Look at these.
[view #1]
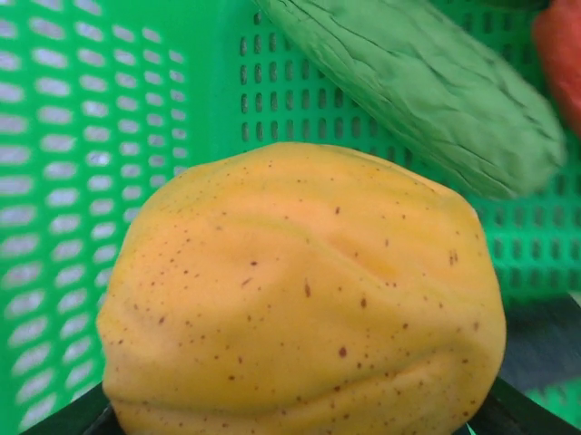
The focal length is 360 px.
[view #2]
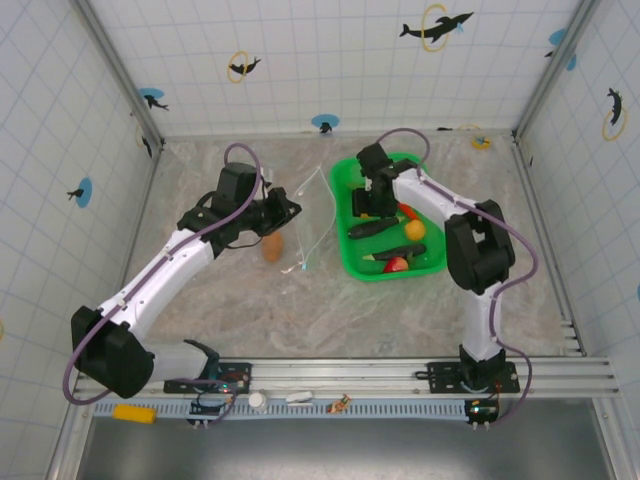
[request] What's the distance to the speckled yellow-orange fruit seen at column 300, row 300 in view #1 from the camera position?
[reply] 5.5 cm
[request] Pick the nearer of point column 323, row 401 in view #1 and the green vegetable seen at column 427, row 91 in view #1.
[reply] point column 323, row 401 in view #1
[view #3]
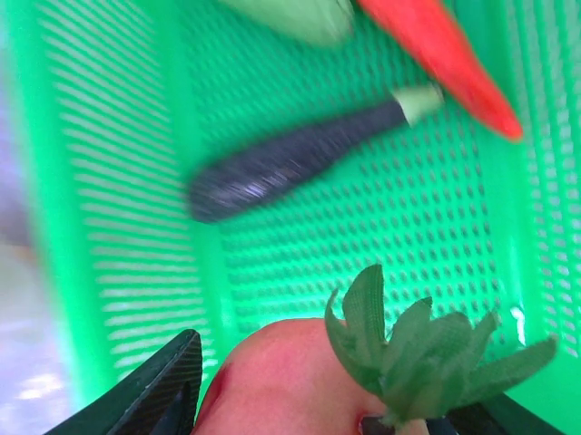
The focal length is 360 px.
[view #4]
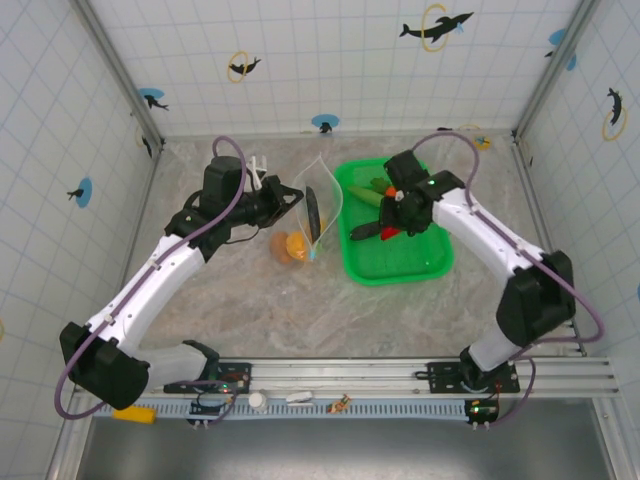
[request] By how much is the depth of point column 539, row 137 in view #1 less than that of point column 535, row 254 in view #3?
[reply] 10.7 cm
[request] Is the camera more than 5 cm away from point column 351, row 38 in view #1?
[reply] yes
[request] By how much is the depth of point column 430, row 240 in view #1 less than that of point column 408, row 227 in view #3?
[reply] 15.9 cm
